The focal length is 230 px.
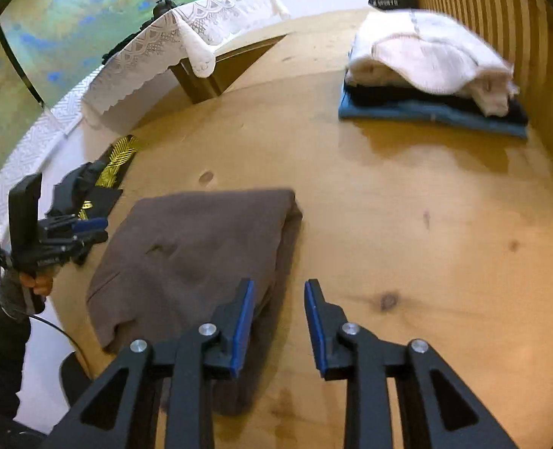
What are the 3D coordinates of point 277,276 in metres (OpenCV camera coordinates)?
(0.001, 0.049, 0.214)

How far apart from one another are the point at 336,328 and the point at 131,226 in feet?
1.001

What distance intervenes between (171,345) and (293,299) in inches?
5.49

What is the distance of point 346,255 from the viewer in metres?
0.203

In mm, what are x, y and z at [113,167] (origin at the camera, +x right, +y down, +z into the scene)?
(-434, -154, 500)

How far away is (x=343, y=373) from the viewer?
0.066 m

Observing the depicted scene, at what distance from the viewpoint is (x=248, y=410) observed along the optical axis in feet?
0.511

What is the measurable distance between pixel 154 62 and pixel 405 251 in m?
0.716

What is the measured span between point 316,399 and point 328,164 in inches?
9.63

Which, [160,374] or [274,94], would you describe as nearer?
[160,374]

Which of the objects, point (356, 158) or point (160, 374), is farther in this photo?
point (356, 158)

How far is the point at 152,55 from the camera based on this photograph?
1.477 ft

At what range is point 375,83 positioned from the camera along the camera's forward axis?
24.6 cm

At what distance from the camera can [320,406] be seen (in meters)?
0.141

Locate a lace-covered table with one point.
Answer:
(172, 40)

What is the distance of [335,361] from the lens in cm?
6.7

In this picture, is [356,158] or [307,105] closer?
[356,158]

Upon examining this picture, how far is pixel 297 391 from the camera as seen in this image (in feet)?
0.507
